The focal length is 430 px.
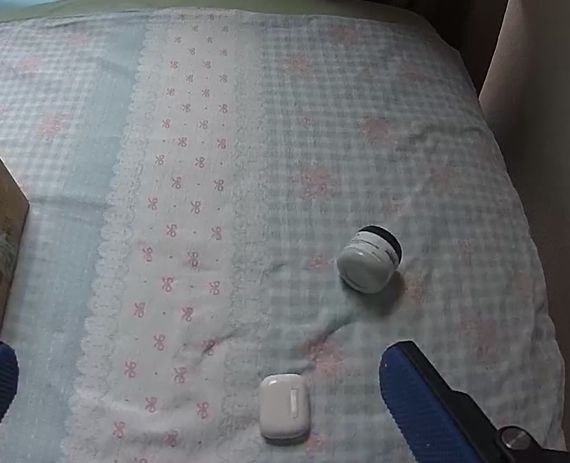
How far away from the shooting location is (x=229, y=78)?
1.839ft

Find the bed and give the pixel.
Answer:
(194, 135)

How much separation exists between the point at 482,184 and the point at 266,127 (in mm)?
288

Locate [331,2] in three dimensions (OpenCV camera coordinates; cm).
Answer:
(10.0, -40.4, 69.1)

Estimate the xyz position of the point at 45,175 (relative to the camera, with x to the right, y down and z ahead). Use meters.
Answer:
(-0.285, -0.068, 0.458)

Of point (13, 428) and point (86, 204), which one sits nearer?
point (13, 428)

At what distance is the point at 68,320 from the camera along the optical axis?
0.38 metres

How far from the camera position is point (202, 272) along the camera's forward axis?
1.384 feet

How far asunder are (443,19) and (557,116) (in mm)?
309

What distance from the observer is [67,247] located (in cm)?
41.9

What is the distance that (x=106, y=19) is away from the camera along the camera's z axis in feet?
2.03

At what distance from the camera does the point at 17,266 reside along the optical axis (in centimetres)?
40.3

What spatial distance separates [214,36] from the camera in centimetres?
60.6

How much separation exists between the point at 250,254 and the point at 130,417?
0.20 metres

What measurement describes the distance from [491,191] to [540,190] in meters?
0.23

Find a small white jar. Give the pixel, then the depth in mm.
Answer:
[367,259], 389 mm

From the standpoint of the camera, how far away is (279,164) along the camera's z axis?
494 mm

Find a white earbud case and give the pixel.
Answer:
(283, 407)

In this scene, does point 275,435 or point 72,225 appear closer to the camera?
point 275,435

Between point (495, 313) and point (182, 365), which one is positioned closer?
point (182, 365)
